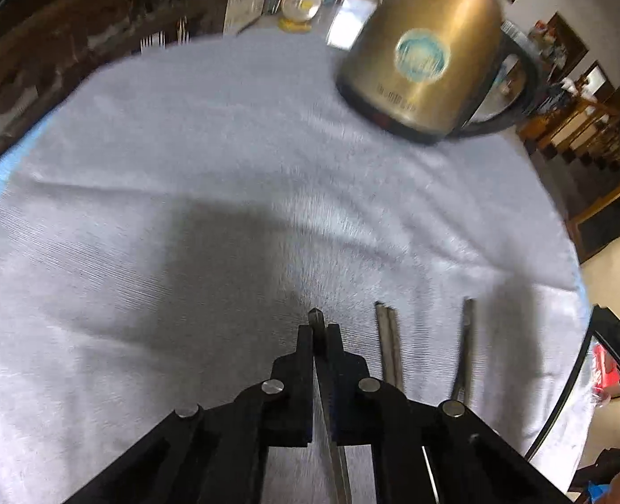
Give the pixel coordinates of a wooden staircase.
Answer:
(590, 131)

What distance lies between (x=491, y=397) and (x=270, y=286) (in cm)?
21.0

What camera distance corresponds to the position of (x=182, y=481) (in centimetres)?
4.3

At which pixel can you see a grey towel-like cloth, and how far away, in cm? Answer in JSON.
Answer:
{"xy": [208, 144], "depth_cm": 19.8}

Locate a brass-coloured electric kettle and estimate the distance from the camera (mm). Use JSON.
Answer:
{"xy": [426, 50], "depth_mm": 194}

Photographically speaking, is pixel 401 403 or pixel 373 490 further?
pixel 373 490

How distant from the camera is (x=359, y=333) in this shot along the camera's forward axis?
0.550 ft

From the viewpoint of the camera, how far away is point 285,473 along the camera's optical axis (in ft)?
0.379

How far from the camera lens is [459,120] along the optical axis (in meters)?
0.271

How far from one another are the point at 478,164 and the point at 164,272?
0.409 m

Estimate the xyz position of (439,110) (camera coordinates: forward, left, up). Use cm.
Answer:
(25.3, -14.5, 16.1)

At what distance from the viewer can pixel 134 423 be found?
10.4 cm

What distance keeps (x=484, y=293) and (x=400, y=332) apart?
11.3 cm

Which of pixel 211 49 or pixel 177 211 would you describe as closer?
pixel 177 211

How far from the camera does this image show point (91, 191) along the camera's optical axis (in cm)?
15.0

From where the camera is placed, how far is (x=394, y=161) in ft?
0.847

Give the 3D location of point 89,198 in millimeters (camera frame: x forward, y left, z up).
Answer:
(147, 160, 40)

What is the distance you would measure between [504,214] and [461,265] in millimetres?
159

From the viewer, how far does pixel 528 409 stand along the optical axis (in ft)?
0.587

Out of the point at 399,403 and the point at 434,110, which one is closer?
the point at 399,403
